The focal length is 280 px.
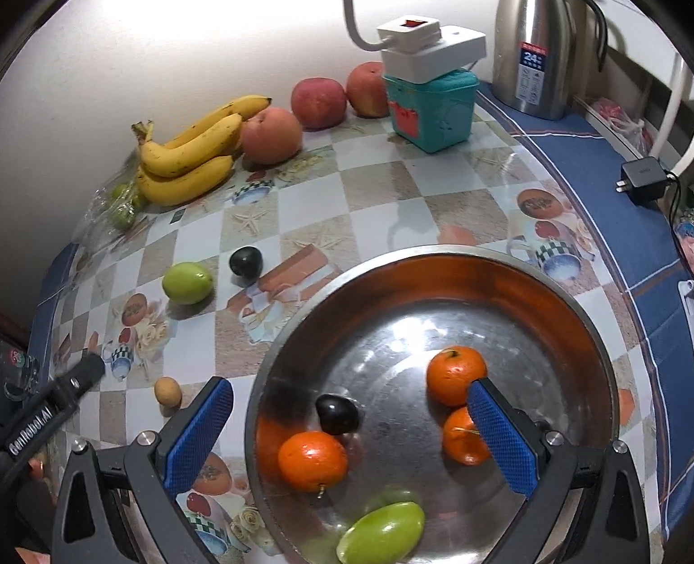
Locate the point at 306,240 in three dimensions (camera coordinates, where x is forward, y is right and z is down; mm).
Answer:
(238, -35, -36)

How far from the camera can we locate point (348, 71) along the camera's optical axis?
0.326m

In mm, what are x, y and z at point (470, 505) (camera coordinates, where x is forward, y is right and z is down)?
(119, 80, 140)

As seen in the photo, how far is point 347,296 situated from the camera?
0.177 m

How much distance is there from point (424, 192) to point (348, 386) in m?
0.180

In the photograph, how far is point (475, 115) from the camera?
29.6cm

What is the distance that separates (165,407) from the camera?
192 millimetres

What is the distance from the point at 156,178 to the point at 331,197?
26.6 cm

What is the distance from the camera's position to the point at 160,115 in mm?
319

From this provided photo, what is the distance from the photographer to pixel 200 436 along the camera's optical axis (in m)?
0.072

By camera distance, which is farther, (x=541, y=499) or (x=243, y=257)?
(x=243, y=257)

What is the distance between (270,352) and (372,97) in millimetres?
312

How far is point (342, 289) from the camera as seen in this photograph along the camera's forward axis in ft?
0.572

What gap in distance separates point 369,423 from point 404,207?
17.6 centimetres

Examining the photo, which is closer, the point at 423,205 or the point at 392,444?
the point at 392,444

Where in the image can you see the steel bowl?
[588,324]

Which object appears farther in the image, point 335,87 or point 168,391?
point 335,87

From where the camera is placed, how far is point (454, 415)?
132 millimetres
